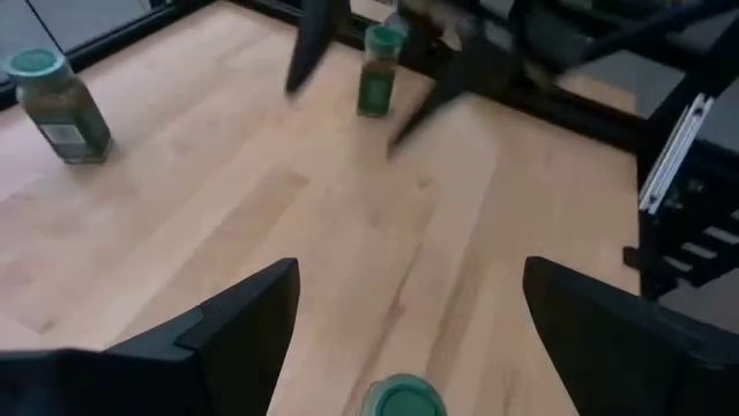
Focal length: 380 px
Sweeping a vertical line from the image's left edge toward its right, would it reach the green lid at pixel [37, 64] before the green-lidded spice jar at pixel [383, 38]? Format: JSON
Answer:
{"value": "yes"}
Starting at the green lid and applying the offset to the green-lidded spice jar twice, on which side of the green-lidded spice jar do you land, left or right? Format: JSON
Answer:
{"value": "right"}
